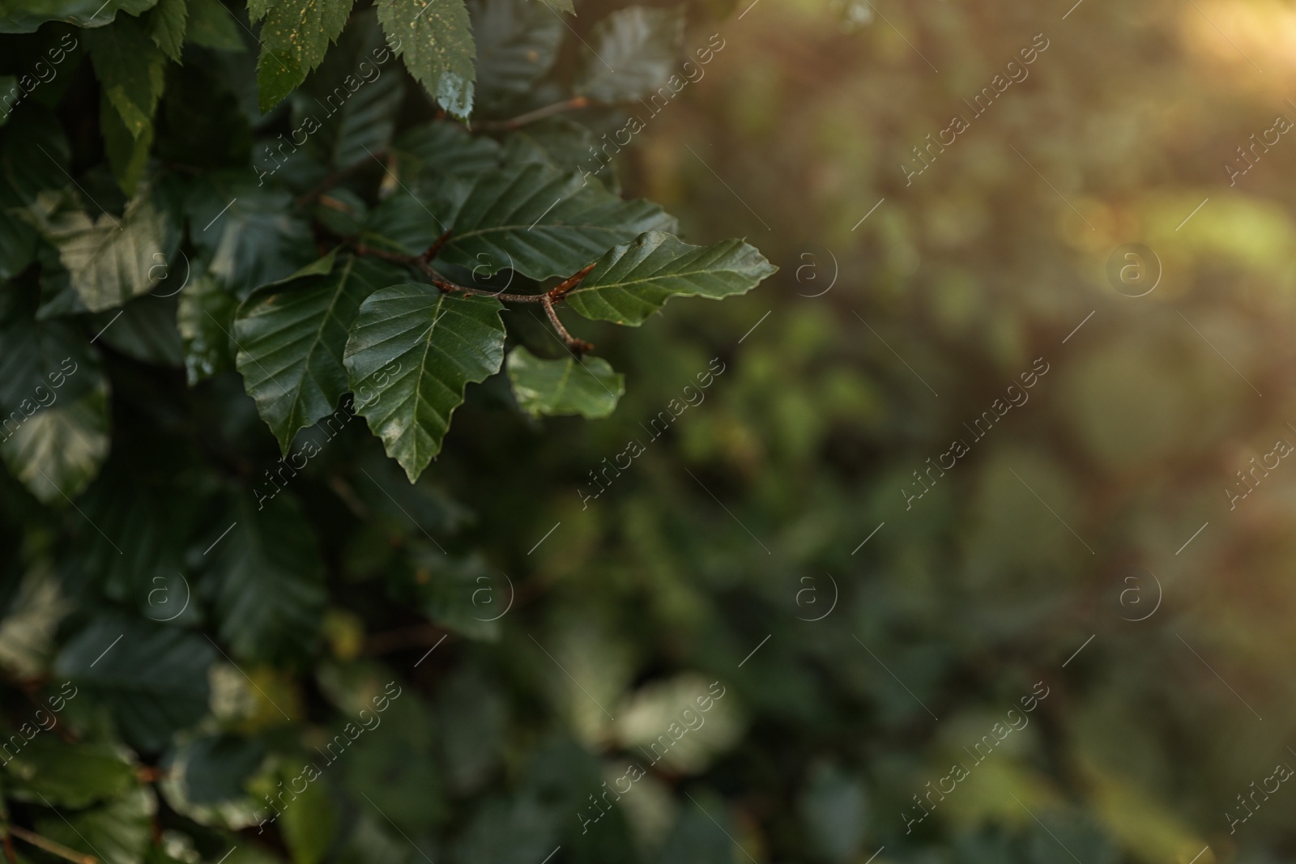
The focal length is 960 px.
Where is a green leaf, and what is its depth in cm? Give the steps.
Location: (542, 222)
Edges: (446, 224), (669, 216)
Size in pixels = √((669 − 446)² + (224 − 216)²) = 223 px
True size ≈ 7.8 cm
Distance from the camera = focal length × true size / size in pixels = 960 × 7.8 / 223 = 33.6 cm
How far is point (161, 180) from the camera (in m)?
0.38
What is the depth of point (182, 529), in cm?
43.9
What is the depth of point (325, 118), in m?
0.40
